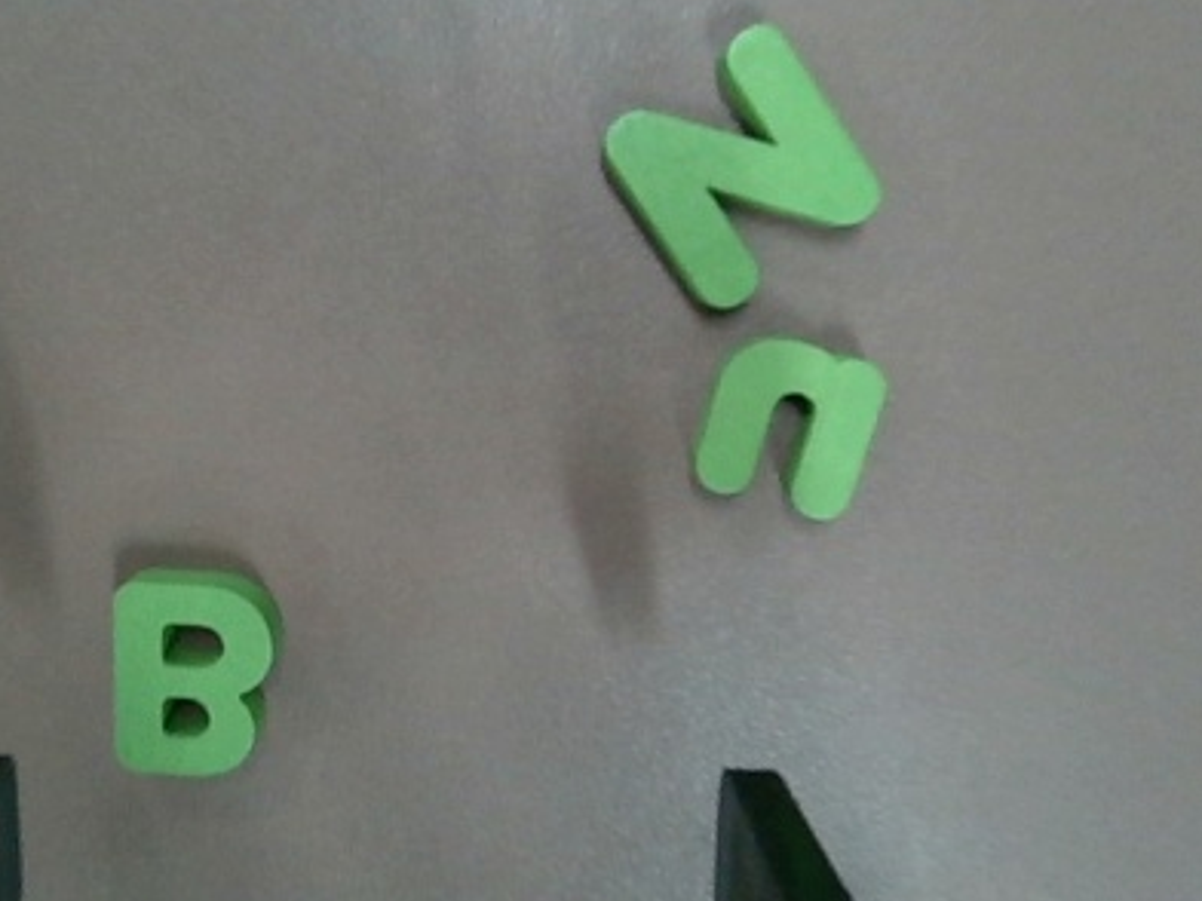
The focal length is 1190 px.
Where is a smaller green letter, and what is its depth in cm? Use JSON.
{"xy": [194, 629], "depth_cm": 19.0}
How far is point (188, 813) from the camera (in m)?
0.195
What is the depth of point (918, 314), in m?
0.178
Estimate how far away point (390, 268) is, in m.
0.181
